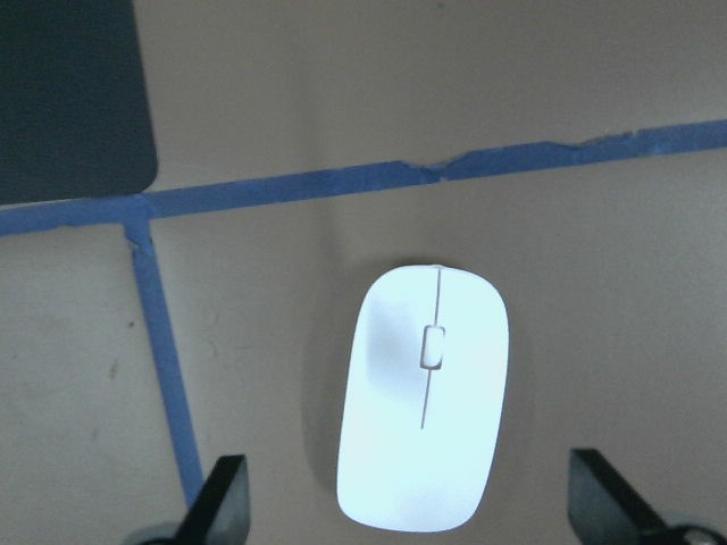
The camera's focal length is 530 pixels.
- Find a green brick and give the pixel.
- No green brick in view, so I can't say.
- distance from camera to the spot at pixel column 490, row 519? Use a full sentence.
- The spot at pixel column 490, row 519 has a depth from the camera of 22.9 cm.
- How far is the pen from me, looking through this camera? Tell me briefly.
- The camera can't see the pen from here.
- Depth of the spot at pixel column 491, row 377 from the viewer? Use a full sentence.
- Seen from the camera, the spot at pixel column 491, row 377 lies at a depth of 19.4 cm.
